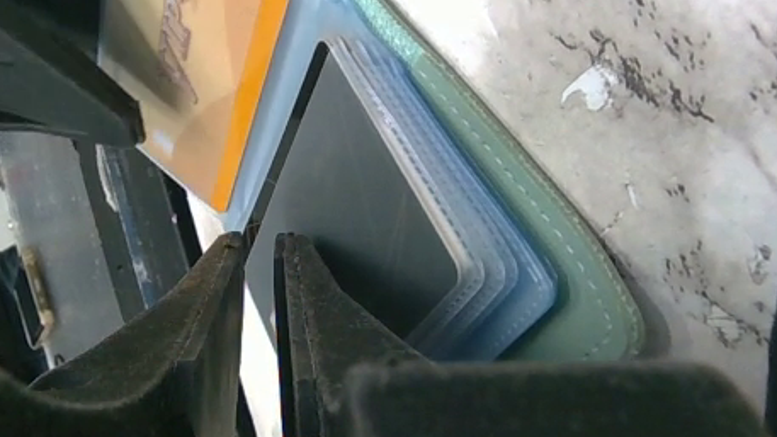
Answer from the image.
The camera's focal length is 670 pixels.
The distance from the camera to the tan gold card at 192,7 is 15.8 centimetres.
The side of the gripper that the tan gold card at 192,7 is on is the left.
